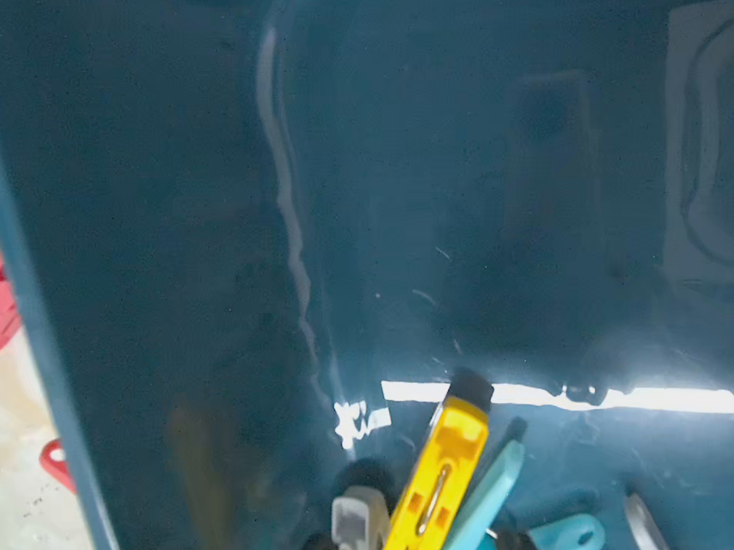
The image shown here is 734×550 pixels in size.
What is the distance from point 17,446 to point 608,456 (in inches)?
8.18

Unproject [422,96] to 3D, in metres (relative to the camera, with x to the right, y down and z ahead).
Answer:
(0.014, -0.040, 0.119)

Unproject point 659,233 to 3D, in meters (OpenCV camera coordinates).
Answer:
(0.067, -0.009, 0.111)

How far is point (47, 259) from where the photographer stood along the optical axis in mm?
85

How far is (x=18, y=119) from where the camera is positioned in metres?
0.080

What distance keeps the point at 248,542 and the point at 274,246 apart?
62 millimetres

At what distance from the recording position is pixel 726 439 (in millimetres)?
120

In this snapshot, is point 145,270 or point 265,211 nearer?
point 145,270

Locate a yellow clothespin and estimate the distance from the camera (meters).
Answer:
[429,517], 0.134 meters

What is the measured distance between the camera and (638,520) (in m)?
0.129

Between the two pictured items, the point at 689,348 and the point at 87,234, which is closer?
the point at 87,234

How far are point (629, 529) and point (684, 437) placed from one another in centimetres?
3.0

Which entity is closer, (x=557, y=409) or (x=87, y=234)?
(x=87, y=234)

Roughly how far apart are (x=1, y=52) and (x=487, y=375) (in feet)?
0.380

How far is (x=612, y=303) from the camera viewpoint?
12.0 centimetres

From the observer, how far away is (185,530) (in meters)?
0.108

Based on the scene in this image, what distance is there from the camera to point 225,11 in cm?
10.6

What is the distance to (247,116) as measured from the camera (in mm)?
118
